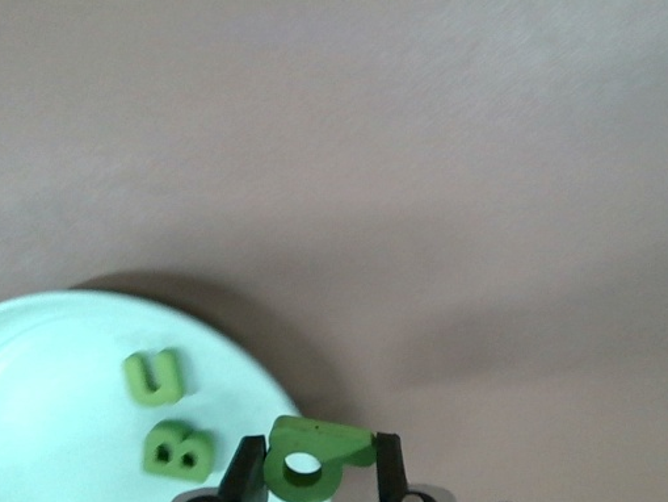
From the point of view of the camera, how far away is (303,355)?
22.5 centimetres

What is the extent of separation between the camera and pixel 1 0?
0.210m

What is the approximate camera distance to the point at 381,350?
22.1 centimetres

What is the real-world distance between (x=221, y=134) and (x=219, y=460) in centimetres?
14.7

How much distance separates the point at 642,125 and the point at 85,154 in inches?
8.88

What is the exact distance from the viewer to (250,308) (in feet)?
0.733

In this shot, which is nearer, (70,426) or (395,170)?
(395,170)

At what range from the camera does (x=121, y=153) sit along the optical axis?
0.710 feet

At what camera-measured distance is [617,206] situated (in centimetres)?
20.1

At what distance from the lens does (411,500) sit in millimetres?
113

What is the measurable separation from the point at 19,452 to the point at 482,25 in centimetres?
28.0

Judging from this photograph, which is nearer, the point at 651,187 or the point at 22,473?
the point at 651,187

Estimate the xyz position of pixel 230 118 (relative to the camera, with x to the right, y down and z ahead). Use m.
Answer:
(-0.042, -0.053, 0.210)

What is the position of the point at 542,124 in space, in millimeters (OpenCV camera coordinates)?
(82, -50, 198)

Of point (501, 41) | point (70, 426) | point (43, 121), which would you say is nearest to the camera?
point (501, 41)

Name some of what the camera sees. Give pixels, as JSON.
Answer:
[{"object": "small green foam letter", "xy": [314, 457]}]

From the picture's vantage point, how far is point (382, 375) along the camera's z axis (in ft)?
0.732

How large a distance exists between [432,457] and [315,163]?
0.142m
